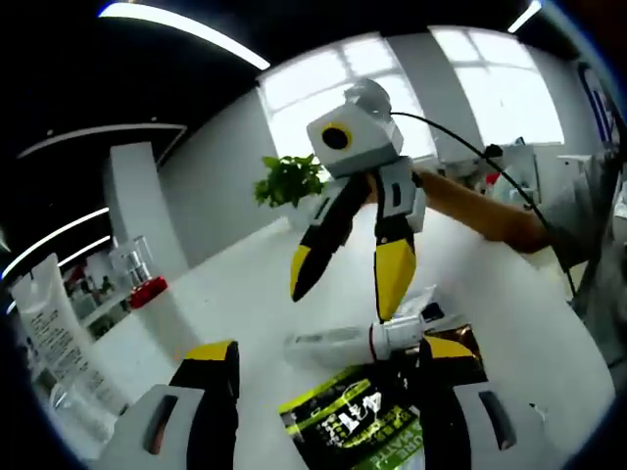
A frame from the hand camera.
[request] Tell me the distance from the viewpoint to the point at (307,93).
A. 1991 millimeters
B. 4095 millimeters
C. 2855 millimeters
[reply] A. 1991 millimeters
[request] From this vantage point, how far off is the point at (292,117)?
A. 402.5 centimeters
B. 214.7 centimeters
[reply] B. 214.7 centimeters
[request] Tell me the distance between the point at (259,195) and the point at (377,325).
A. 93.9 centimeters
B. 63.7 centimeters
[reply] A. 93.9 centimeters
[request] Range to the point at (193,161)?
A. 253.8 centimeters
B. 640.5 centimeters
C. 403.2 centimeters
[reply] A. 253.8 centimeters
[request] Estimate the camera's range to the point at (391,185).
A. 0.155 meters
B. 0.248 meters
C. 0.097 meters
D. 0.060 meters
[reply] A. 0.155 meters
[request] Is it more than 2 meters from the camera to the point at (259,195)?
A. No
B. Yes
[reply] A. No
